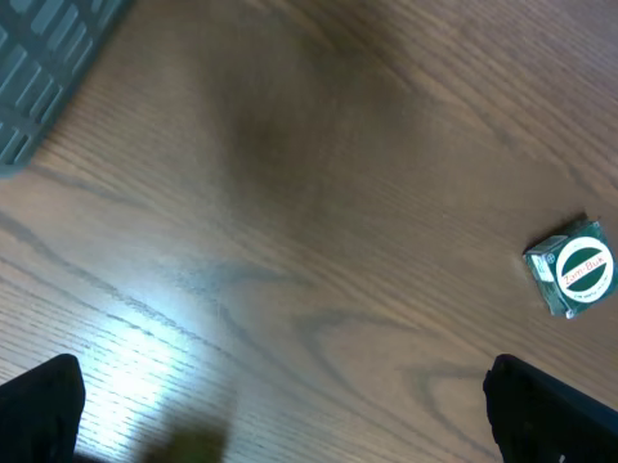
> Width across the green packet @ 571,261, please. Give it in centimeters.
Around 6.6 centimeters.
